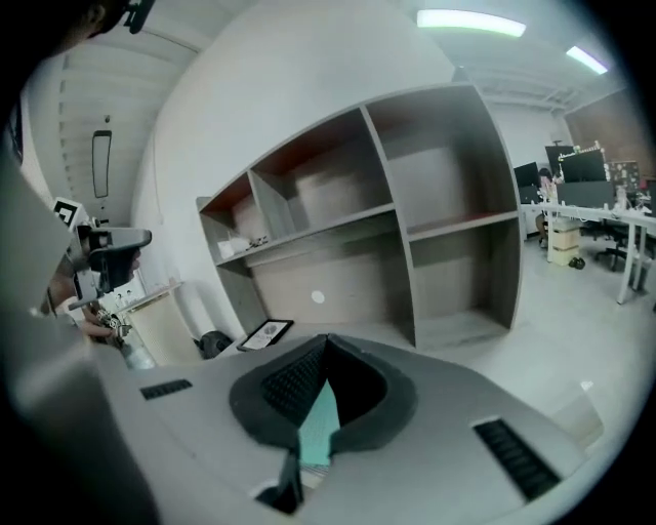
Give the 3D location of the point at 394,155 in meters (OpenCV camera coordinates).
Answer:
(0.170, -0.269, 0.332)

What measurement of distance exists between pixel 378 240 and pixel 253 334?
1.939 feet

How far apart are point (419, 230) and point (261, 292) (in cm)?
61.6

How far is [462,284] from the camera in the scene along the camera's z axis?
0.355 metres

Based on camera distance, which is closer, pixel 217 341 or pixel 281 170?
pixel 281 170

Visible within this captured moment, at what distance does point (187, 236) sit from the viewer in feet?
2.525

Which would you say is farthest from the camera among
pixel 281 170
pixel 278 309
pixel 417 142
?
pixel 278 309

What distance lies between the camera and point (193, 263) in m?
0.817

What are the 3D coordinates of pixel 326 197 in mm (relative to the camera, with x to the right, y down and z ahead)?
(-3, -182, 425)

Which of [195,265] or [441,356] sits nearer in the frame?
[441,356]

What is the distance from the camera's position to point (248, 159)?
1.564 ft

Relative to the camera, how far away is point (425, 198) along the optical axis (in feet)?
1.106

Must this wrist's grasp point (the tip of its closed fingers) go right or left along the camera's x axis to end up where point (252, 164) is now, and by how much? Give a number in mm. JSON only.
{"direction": "left", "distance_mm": 183}

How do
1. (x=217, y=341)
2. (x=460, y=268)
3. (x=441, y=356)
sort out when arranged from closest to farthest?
(x=441, y=356) < (x=460, y=268) < (x=217, y=341)

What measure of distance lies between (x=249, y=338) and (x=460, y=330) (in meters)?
0.707

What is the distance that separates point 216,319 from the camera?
89.4 cm

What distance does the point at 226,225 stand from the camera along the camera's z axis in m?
0.560

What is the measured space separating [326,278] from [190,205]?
88.0 cm

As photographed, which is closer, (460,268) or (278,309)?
(460,268)

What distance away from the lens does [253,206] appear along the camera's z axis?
1.707 feet

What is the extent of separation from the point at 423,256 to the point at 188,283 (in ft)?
4.759

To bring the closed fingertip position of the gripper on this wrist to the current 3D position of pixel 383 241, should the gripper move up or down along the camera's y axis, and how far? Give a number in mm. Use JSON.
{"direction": "up", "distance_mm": 105}

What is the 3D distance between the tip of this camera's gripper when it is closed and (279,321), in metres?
0.594

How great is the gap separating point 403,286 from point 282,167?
0.493m

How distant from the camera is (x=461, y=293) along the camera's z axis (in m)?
0.361

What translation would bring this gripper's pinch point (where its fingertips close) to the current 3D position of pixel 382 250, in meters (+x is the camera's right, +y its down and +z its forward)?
(0.161, -0.081, 0.308)

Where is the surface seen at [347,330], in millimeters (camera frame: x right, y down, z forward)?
(67, 229, 477)
